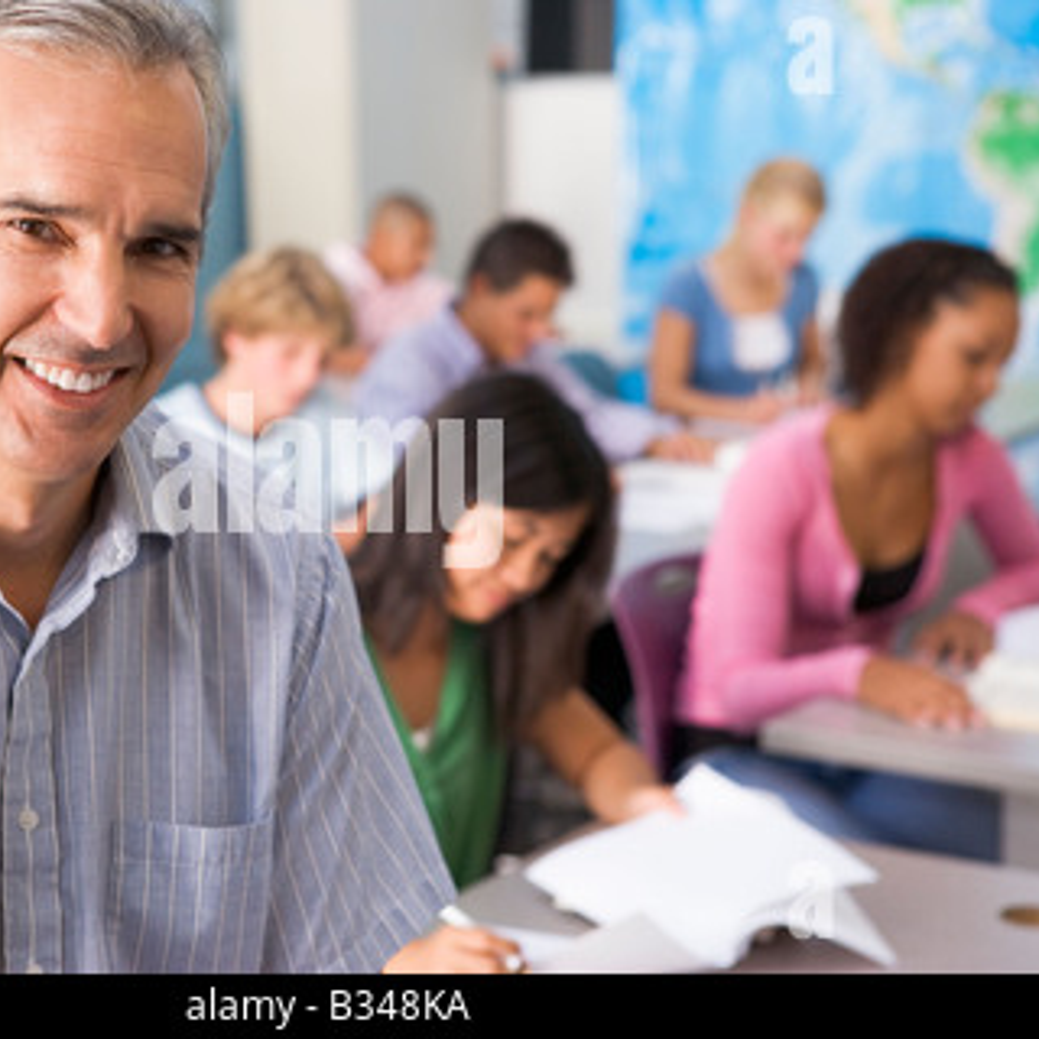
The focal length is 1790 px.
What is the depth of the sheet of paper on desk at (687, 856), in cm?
180.3
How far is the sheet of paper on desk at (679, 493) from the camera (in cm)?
381.8
